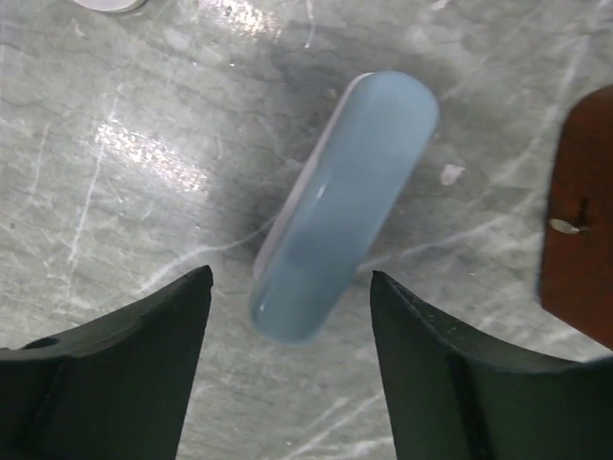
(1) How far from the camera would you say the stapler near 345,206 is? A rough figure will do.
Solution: About 5in.
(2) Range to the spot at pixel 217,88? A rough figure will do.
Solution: About 6in.
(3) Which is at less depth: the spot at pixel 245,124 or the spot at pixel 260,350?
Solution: The spot at pixel 245,124.
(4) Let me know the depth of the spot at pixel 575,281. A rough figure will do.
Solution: About 7in.
